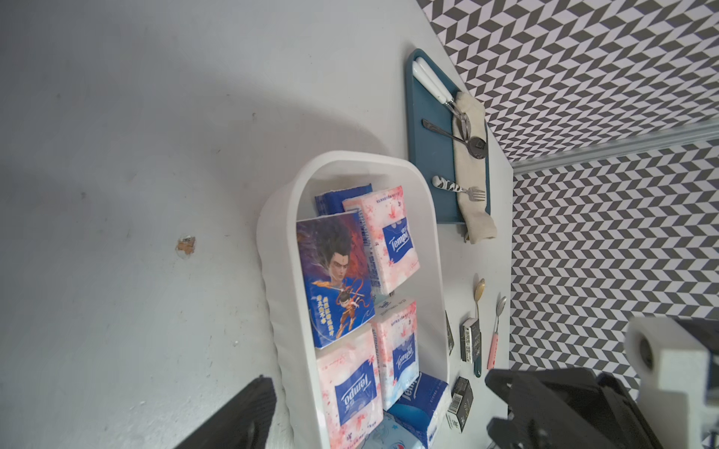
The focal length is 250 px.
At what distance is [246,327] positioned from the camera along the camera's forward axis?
17.4 centimetres

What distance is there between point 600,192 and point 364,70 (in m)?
0.760

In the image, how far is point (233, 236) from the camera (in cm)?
16.8

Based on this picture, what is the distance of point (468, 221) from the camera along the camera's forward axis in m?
0.441

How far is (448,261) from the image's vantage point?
426mm

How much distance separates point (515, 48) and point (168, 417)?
2.060 feet

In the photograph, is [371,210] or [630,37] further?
[630,37]

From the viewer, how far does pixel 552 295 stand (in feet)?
2.358

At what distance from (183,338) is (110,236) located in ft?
0.207

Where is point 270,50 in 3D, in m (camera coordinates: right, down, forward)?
(-0.078, -0.130, 0.190)

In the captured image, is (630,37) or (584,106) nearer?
(630,37)

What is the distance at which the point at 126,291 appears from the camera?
12.9cm

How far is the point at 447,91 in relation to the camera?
0.381 meters

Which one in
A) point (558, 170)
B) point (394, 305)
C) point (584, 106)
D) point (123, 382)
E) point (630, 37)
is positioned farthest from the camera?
point (558, 170)

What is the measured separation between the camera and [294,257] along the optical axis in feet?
0.438

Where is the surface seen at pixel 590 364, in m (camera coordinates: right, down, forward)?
(0.559, 0.314, 0.648)

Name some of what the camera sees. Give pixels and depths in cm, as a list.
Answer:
- dark blue cartoon packet (334, 280): 16.2 cm
- green-handled spoon (479, 295): 51.9 cm

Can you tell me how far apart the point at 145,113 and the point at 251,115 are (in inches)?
2.34
